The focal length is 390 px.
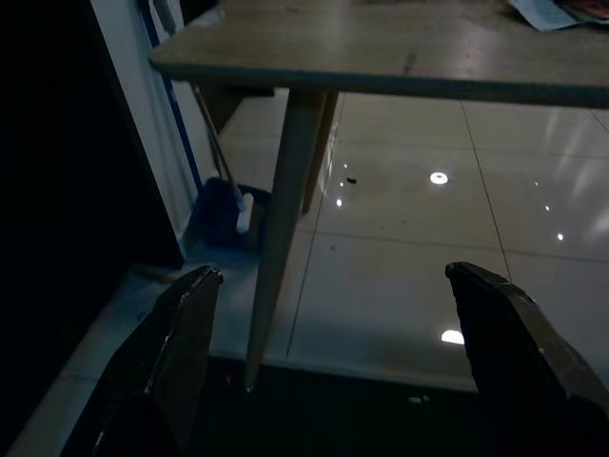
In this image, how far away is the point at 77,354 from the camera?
3.098 ft

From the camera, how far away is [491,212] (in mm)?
1282

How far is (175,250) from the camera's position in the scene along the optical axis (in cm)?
110.6

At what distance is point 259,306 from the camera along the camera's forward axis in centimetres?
71.4

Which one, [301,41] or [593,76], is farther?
[301,41]

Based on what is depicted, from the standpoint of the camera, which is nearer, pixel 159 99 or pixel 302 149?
pixel 302 149

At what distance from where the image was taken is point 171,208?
3.424 ft

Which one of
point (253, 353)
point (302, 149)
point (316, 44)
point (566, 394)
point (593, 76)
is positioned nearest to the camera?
point (566, 394)

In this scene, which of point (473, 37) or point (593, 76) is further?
point (473, 37)

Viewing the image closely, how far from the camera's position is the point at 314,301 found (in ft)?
3.44

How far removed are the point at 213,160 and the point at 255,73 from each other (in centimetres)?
98.4

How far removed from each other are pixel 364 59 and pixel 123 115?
653 millimetres

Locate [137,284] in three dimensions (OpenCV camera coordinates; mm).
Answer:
(-484, 167, 1103)

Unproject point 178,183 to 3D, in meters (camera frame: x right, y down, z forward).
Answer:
(-0.357, -0.115, 1.070)

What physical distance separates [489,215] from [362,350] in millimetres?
661

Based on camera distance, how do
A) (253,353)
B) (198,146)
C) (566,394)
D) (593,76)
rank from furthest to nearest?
1. (198,146)
2. (253,353)
3. (593,76)
4. (566,394)

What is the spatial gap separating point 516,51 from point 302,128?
243 millimetres

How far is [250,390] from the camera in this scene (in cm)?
87.0

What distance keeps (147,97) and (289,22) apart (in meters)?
0.56

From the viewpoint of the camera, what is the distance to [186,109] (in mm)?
1068

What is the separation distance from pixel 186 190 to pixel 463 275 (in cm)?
109.2

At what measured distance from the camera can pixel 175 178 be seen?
1.06 m

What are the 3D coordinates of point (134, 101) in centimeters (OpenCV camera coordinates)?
(-38.0, -27.0, 85.1)
